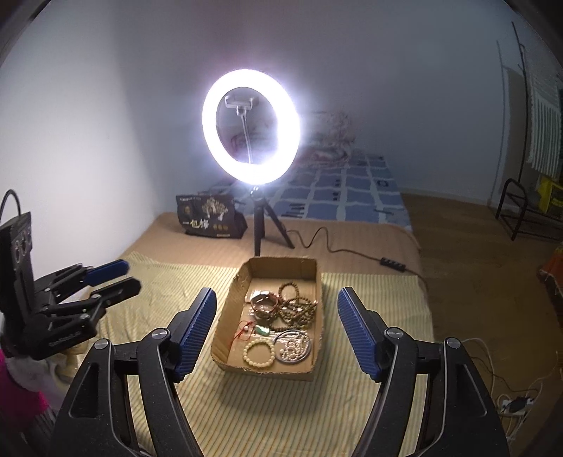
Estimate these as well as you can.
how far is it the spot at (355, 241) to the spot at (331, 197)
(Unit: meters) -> 0.336 m.
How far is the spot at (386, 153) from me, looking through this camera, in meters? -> 1.438 m.
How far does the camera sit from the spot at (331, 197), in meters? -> 0.884 m.
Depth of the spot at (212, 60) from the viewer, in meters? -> 0.960 m.
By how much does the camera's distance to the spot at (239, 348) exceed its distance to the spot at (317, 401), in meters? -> 0.096 m.
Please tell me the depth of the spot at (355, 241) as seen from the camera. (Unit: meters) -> 0.597 m.
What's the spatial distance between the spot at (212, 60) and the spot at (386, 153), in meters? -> 1.395 m.
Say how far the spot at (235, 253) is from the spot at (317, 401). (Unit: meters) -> 0.451 m.
